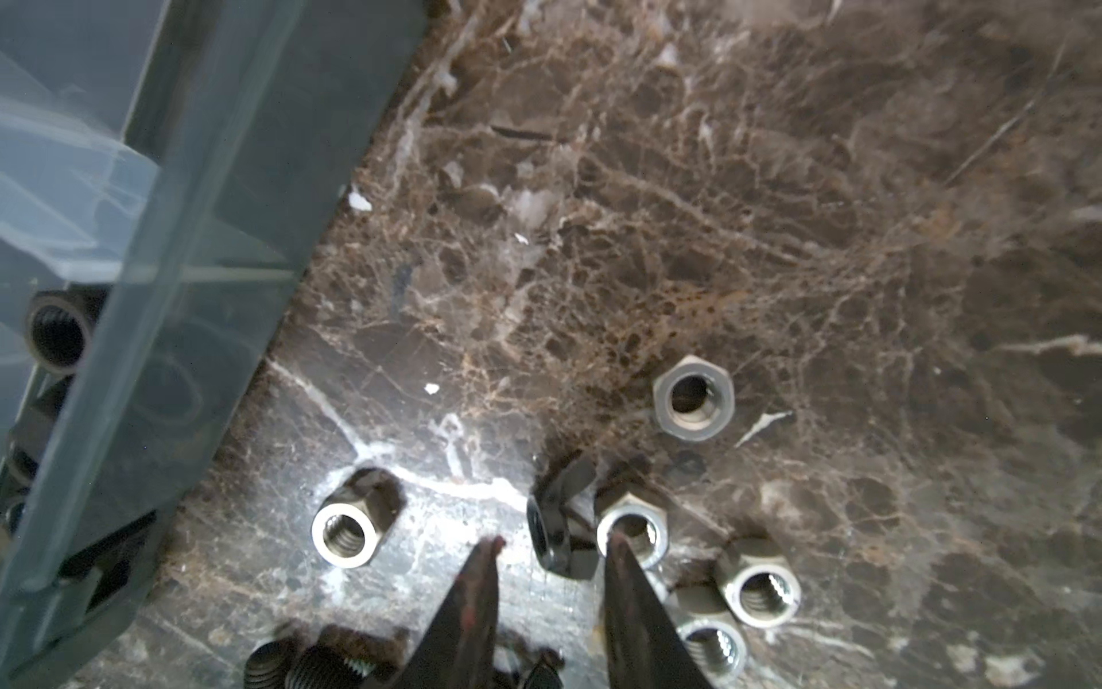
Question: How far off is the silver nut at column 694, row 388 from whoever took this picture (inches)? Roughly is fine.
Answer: The silver nut at column 694, row 388 lies at roughly 5 in from the camera.

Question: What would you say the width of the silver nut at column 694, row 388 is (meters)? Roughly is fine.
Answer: To grasp the silver nut at column 694, row 388, the gripper must open about 0.02 m.

